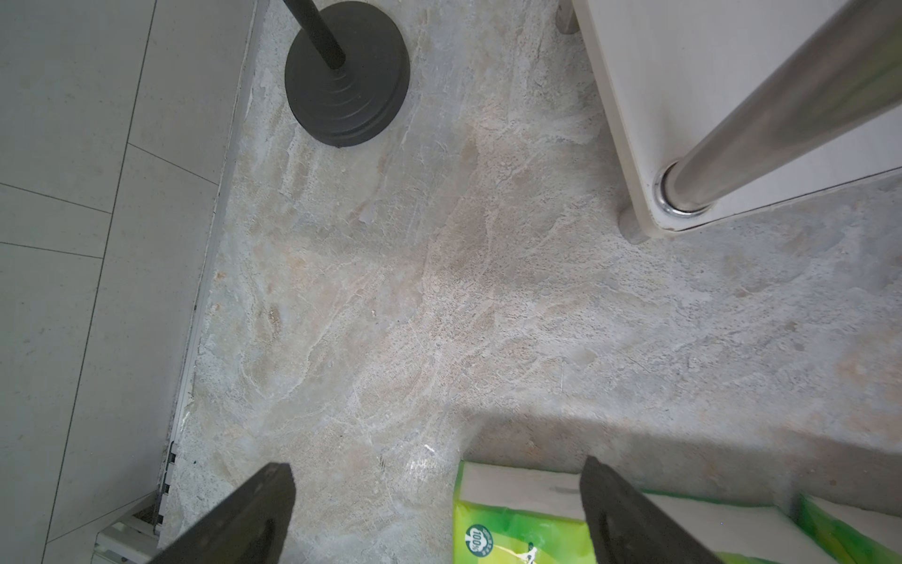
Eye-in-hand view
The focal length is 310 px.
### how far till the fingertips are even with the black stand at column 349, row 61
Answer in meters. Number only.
0.248

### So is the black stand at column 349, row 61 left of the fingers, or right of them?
left

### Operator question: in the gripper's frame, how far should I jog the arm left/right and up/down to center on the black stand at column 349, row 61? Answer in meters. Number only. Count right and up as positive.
(-0.074, 0.130)

